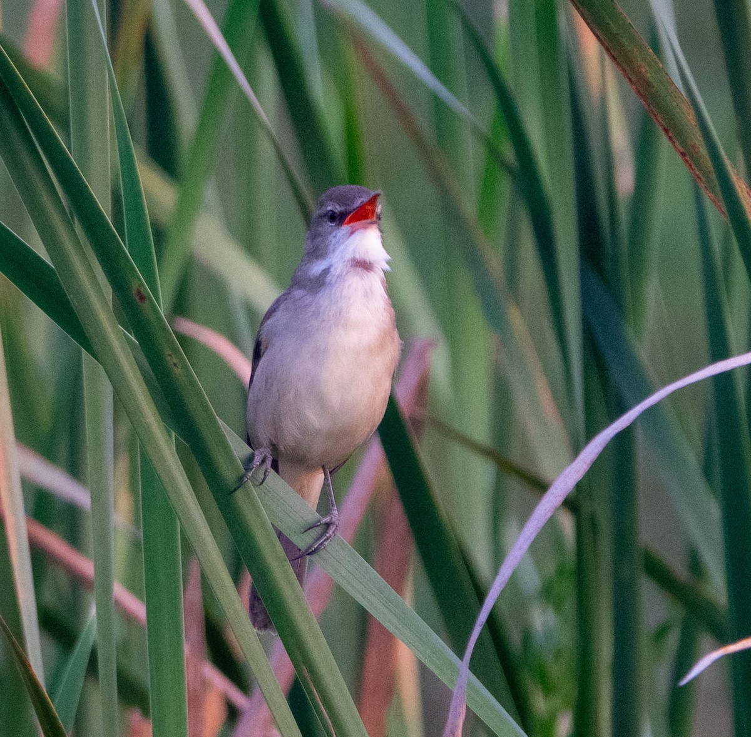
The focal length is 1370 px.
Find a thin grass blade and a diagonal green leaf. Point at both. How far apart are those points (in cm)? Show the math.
Thin grass blade: pixel (439, 552), depth ≈ 53.1 cm
Diagonal green leaf: pixel (656, 426), depth ≈ 55.6 cm
Gap in the image plane ≈ 10.1 cm
Depth gap = 55.6 − 53.1 = 2.5 cm
Straight-line distance = √(gap in the image plane² + depth gap²) = √(10.1² + 2.5²) = 10.4 cm
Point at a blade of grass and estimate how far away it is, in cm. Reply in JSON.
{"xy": [487, 288], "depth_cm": 60.2}
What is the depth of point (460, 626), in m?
0.53
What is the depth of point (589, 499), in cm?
55.1
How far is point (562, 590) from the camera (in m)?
0.68
